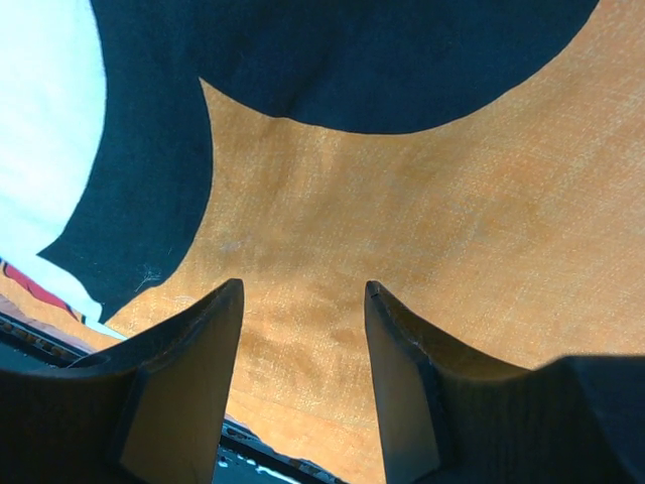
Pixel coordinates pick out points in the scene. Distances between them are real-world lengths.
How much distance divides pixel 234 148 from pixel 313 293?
0.270 ft

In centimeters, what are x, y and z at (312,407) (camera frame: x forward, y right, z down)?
(26.3, -0.5, 11.3)

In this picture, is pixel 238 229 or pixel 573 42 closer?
pixel 573 42

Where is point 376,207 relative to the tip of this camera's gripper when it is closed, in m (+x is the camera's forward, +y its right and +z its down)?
(0.027, 0.032, -0.034)

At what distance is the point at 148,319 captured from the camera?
0.25 meters

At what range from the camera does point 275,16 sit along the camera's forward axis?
5.78 inches

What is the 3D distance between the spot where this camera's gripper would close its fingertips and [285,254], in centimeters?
5.6

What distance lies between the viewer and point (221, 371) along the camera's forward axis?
0.12 metres

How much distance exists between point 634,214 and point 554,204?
0.03 m

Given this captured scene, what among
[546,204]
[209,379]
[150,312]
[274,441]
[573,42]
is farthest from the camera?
[274,441]

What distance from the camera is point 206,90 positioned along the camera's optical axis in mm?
169

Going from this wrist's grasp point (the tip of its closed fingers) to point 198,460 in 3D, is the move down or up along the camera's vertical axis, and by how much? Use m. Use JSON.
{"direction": "down", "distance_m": 0.035}

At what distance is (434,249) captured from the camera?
0.589 feet

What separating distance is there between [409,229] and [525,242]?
0.05 metres

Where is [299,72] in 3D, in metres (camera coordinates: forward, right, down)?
(0.158, -0.008, -0.068)

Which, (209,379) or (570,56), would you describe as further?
(570,56)

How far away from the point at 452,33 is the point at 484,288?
0.11 meters

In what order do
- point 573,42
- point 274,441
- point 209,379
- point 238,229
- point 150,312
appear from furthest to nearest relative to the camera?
1. point 274,441
2. point 150,312
3. point 238,229
4. point 573,42
5. point 209,379

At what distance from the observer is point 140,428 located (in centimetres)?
6.4

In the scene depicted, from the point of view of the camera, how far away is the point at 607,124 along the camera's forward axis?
0.14 meters

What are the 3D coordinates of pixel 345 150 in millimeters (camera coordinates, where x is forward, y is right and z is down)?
(169, 11, -38)

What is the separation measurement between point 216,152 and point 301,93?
50mm

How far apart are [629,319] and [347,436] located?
7.33 inches

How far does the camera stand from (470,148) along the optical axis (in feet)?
0.51

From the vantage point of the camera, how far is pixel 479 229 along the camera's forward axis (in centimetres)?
17.1

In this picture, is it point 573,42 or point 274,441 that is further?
point 274,441

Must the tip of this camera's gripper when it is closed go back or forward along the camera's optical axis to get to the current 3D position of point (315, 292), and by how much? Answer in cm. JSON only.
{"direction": "forward", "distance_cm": 5.4}
